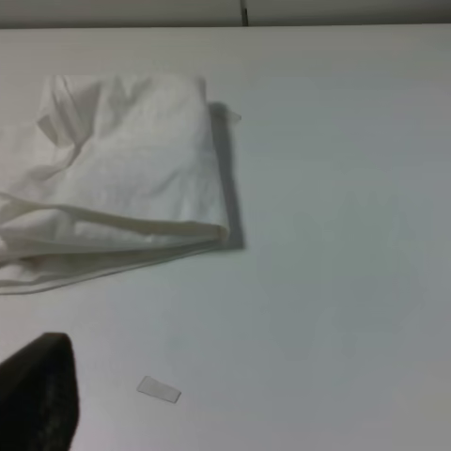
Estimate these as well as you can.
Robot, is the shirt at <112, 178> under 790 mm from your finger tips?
Yes

